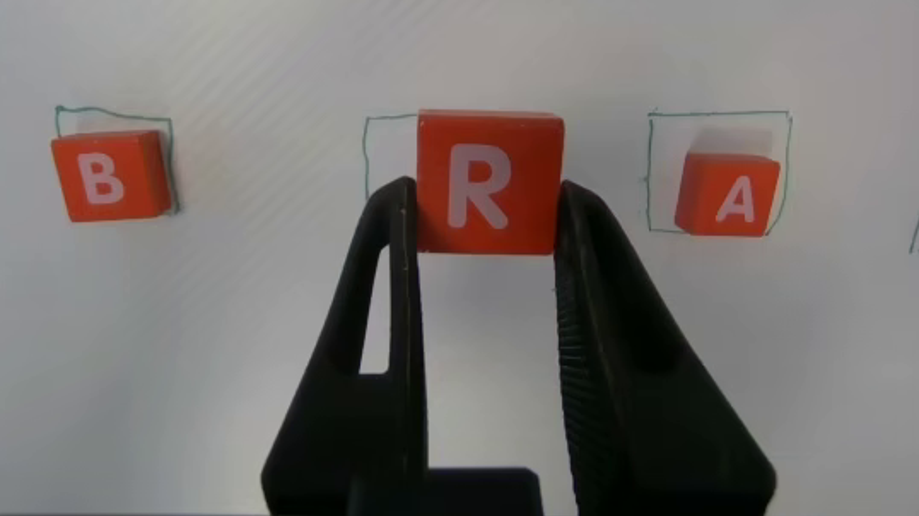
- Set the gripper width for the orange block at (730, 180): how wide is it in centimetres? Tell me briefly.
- Edge to edge, the orange block at (730, 180) spans 3.3 cm.
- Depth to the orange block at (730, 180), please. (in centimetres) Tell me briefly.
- Looking through the camera, the orange block at (730, 180) is about 20.3 cm away.
